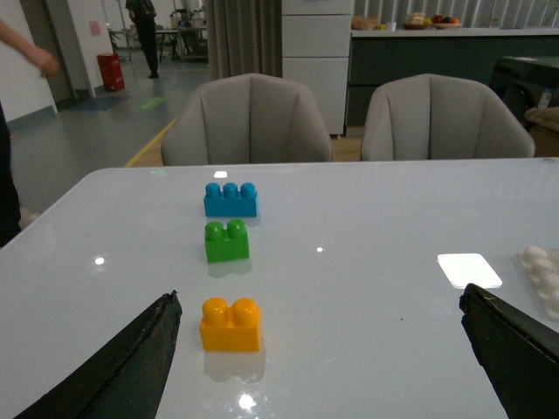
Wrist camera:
- How close are the fingertips to the yellow block, distance-wise?
- The yellow block sits 28.8 centimetres from the gripper's fingertips.
